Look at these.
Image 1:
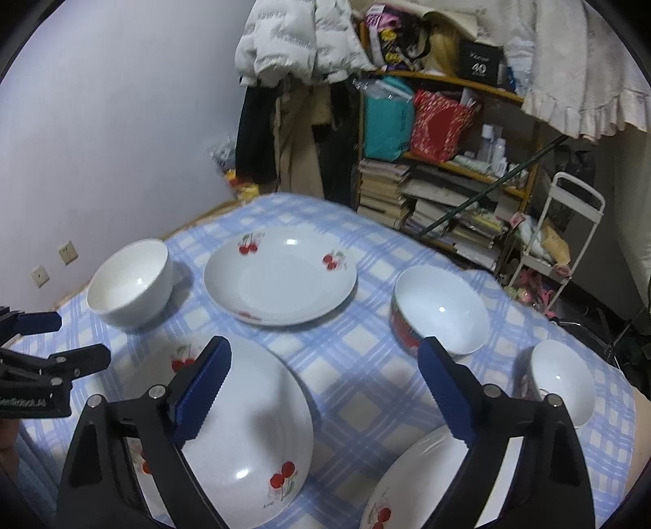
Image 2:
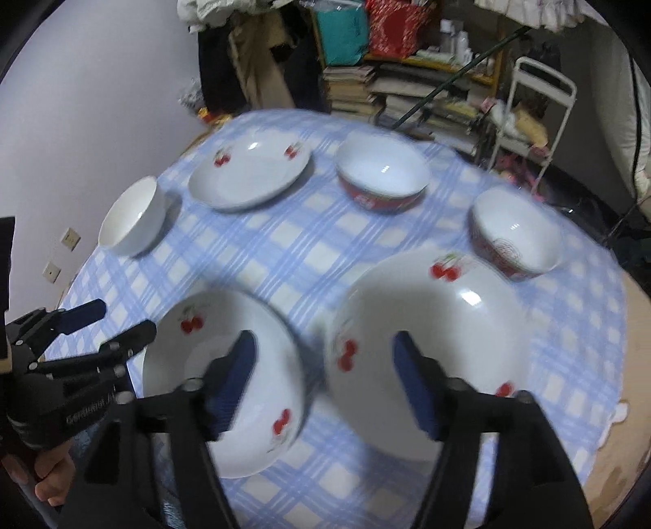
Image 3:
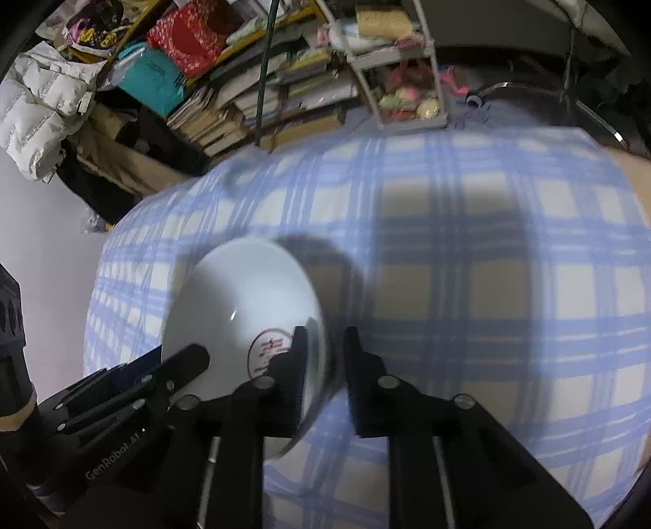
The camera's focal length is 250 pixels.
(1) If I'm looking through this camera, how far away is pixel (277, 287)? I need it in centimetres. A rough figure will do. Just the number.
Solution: 14
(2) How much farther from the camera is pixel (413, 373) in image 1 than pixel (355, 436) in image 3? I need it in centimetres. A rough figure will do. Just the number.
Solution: 11
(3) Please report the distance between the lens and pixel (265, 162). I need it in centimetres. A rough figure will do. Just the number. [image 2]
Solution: 37
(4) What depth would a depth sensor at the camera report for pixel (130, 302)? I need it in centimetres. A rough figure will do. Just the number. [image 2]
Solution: 28
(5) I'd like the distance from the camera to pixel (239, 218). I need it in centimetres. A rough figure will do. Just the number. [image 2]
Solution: 31
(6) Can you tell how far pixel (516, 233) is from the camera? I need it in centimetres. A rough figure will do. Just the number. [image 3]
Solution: 10
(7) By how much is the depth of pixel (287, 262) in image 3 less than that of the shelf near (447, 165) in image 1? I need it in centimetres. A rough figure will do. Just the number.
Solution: 65
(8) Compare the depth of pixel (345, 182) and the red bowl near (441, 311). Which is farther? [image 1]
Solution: pixel (345, 182)
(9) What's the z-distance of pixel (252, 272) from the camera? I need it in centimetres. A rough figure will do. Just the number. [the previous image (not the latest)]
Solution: 27
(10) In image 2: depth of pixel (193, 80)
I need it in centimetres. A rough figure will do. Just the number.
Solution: 83
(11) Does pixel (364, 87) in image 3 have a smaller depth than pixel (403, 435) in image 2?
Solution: nope
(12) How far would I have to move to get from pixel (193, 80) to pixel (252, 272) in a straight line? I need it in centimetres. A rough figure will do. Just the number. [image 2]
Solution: 122
